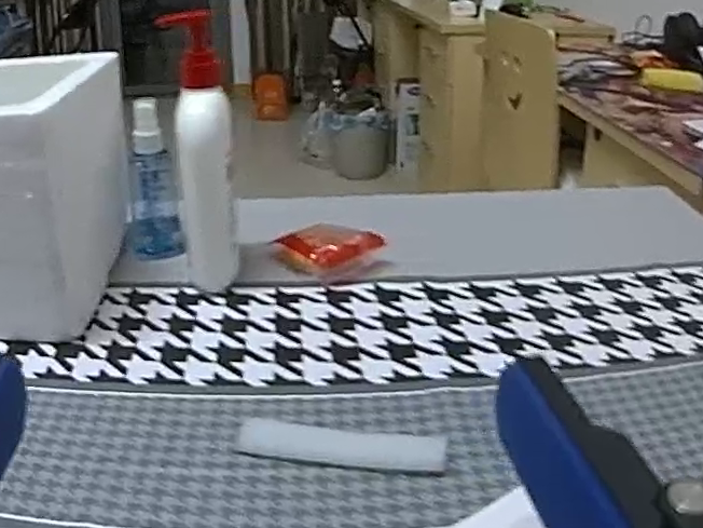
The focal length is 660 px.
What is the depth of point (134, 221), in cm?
53.4
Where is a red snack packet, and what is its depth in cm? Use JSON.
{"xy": [320, 252], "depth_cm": 49.0}
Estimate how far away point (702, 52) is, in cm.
108.8
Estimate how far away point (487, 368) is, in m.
0.38
